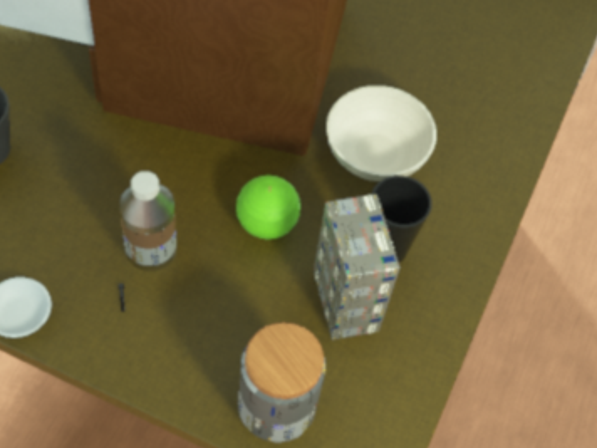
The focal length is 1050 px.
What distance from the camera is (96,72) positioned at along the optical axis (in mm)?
1345

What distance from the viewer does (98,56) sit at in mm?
1302

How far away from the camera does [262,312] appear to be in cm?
126.5

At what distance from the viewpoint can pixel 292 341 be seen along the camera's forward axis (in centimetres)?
109.6

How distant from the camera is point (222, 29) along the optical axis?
1.210 m

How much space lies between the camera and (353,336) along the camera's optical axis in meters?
1.258

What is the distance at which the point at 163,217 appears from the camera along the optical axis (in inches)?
47.11

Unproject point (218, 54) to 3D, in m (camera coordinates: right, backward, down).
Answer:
(-0.095, -1.249, -0.201)

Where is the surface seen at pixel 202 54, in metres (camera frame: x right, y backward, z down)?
(-0.115, -1.256, -0.202)

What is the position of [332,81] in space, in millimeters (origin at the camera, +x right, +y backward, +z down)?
(47, -1455, -197)

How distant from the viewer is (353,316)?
3.963ft

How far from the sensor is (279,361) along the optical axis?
3.555 feet
